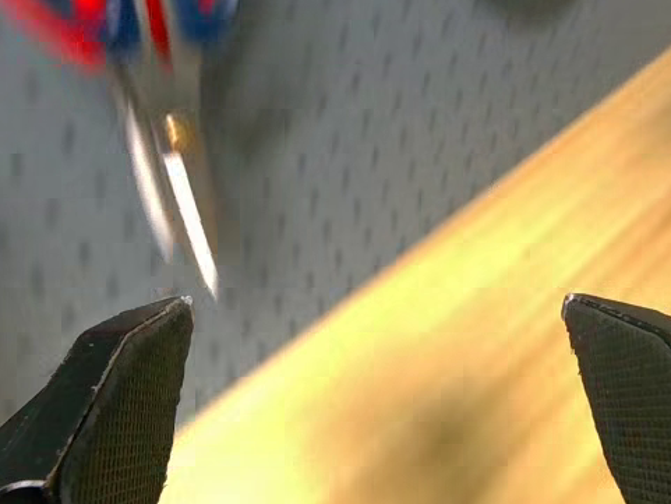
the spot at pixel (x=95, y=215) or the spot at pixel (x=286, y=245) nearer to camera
The spot at pixel (x=95, y=215)

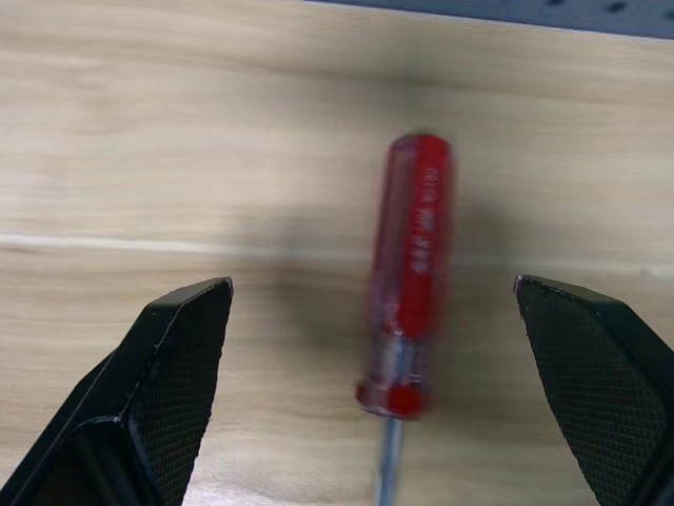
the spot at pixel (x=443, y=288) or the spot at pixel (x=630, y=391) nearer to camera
The spot at pixel (x=630, y=391)

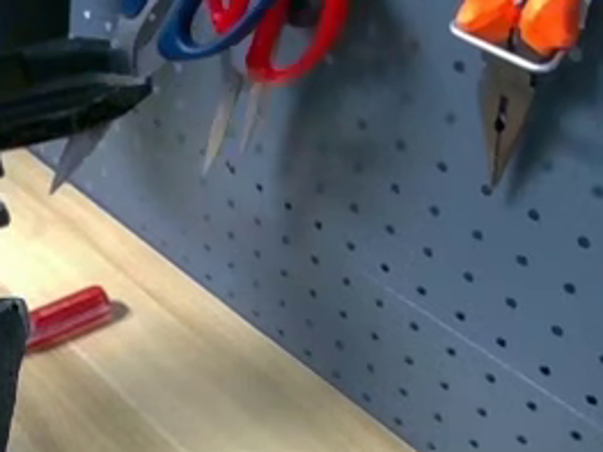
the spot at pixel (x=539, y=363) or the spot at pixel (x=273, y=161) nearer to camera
The spot at pixel (x=539, y=363)

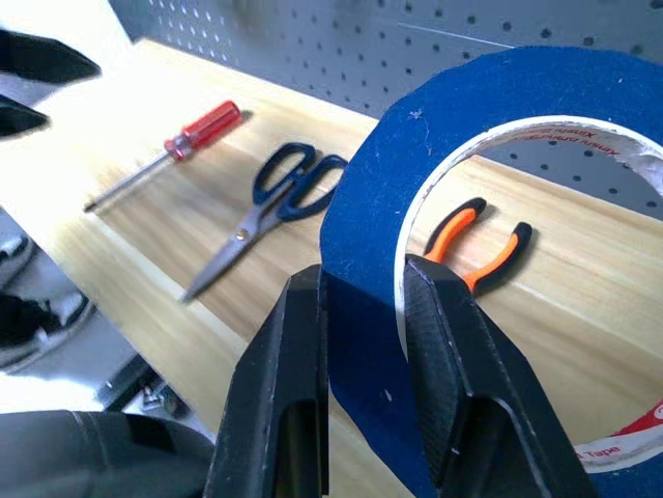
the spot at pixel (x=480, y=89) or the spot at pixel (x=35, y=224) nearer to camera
The spot at pixel (x=480, y=89)

